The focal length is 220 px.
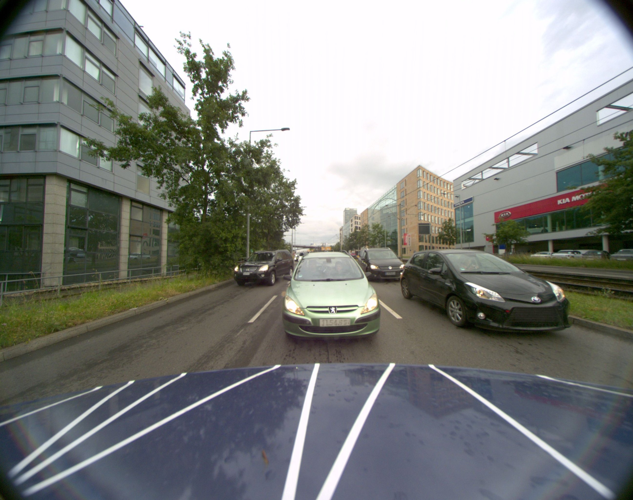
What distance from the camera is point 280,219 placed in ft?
88.4

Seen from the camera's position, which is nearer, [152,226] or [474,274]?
[474,274]

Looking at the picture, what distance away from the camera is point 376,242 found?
258 feet

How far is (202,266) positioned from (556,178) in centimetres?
4660

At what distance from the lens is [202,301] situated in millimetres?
7966

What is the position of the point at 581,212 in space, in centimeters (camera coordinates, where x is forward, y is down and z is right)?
(1931, -351, 2287)

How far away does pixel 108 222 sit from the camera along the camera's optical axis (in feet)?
62.1

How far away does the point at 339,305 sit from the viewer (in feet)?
12.0

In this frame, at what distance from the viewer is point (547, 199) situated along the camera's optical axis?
32.8m

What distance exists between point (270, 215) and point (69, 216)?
1677 centimetres

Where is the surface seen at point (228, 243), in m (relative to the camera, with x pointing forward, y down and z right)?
(12.24, -0.51, -4.90)

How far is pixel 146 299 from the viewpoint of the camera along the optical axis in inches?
277

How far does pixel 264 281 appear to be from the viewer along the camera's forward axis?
9769 mm

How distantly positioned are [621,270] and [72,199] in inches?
1668

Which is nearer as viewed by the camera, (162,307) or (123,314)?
(123,314)

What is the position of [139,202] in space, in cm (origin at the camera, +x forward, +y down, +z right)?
(2191, -490, -1753)

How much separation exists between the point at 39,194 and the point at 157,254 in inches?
371

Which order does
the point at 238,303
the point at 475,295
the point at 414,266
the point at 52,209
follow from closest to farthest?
1. the point at 475,295
2. the point at 414,266
3. the point at 238,303
4. the point at 52,209

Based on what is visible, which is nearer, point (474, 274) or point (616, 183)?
point (474, 274)

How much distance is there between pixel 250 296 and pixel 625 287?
14366 millimetres

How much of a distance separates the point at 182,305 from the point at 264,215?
64.6ft

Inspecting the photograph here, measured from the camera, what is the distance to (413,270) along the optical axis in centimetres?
641

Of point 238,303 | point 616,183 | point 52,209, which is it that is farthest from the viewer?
point 616,183
